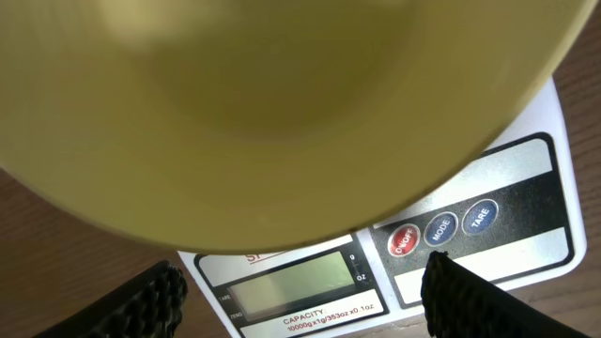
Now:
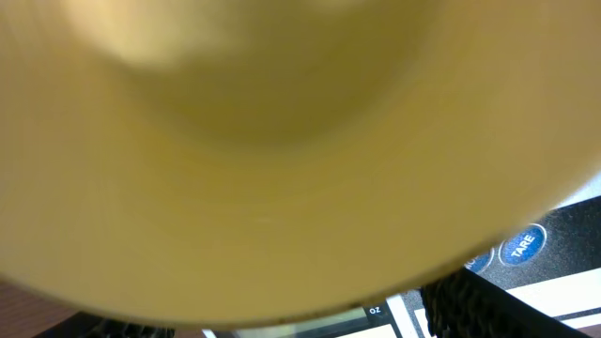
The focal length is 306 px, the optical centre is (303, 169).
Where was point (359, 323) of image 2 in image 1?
[347, 289]
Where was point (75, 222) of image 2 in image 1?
[137, 189]
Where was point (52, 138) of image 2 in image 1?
[106, 126]
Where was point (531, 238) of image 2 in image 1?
[487, 211]
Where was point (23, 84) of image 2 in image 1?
[80, 83]
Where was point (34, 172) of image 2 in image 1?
[99, 152]
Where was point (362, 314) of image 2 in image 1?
[351, 282]
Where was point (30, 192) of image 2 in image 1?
[100, 167]
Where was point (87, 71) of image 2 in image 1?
[124, 72]
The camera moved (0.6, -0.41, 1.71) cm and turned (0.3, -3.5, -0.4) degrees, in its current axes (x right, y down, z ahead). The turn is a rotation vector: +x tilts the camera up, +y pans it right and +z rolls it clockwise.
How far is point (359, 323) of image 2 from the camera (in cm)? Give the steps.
In image 1: (347, 289)
Lens distortion: small
Without the rotation = (347, 289) rotated by (-0.3, 3.5, 0.4) degrees = (366, 293)
Disparity in y = 293 − 323 = -30 px
Pixels from centre = 293 − 169 = 124 px
Depth = (focal length × move down − pixels from centre × move ahead) ÷ disparity = (306 × (-0.41) − 124 × 1.71) ÷ (-30) = (-125.46 − 212.04) ÷ (-30) = -337.5 ÷ (-30) = 11.2 cm
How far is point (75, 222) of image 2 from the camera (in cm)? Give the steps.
In image 1: (137, 189)
Lens distortion: small
Without the rotation = (137, 189) rotated by (-0.3, 3.5, 0.4) degrees = (160, 189)
Disparity in x = 160 − 75 = 85 px
Pixels from centre = 160 − 303 = -143 px
Depth = (focal length × move right − pixels from centre × move ahead) ÷ disparity = (306 × 0.6 − (-143) × 1.71) ÷ 85 = (183.6 − (-244.53)) ÷ 85 = 428.13 ÷ 85 = 5.0 cm
